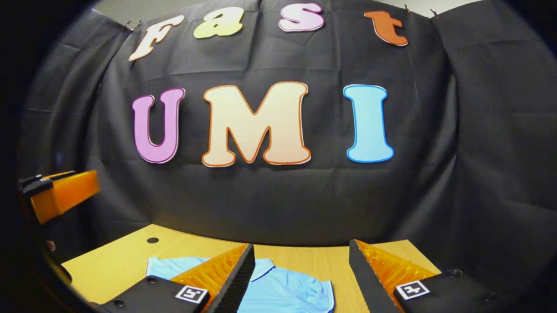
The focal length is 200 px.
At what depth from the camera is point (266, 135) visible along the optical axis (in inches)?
23.40

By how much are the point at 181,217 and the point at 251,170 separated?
366 millimetres

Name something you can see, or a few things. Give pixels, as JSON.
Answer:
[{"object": "table", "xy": [117, 266]}]

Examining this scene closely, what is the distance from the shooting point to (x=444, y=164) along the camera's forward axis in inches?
22.04

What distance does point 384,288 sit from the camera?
0.195 ft

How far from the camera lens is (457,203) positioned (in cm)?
51.3

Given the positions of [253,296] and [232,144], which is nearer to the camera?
[253,296]

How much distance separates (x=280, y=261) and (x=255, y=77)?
0.691 m

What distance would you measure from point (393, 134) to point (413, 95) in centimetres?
23.1

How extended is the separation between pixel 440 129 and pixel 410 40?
53.6 centimetres

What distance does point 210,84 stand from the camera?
1.987 ft

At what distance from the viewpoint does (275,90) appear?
1.983 ft

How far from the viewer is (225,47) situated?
2.032 ft

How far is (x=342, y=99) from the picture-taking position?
1.948 ft

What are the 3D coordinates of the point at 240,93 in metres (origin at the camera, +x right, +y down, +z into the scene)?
(-0.133, -0.240, 0.603)

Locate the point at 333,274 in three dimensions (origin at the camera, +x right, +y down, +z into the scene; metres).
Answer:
(0.140, 0.374, 0.416)

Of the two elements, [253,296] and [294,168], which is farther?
[294,168]

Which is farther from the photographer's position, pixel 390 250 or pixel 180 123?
pixel 180 123
